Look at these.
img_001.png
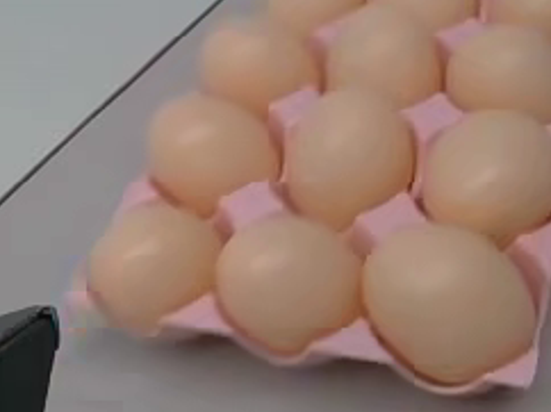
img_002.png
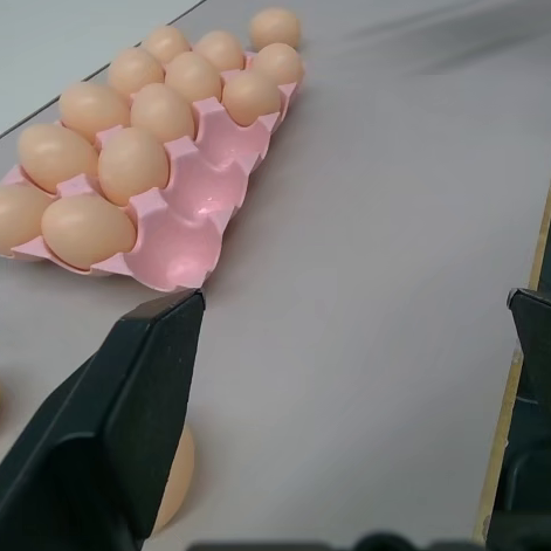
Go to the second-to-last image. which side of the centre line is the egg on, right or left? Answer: right
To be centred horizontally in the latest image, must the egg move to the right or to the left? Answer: right
